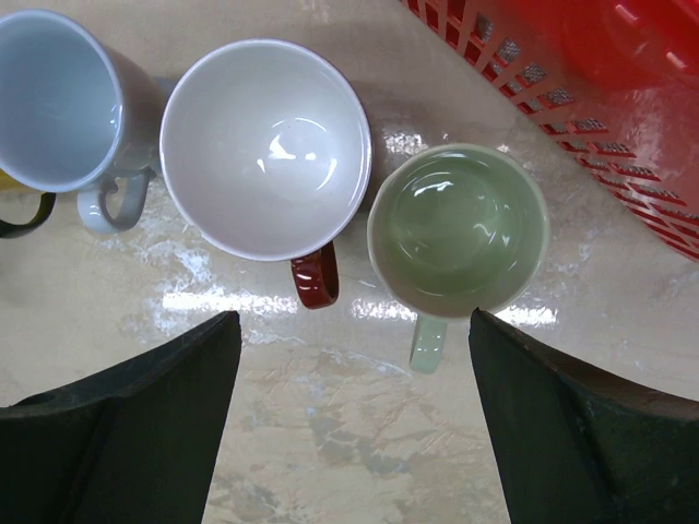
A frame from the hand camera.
In this photo, the way the white mug near (81, 109) must go, left or right, to reach the green mug near (457, 229) is right.
For the white mug near (81, 109) versus the green mug near (457, 229) in the camera frame, the vertical direction is up.
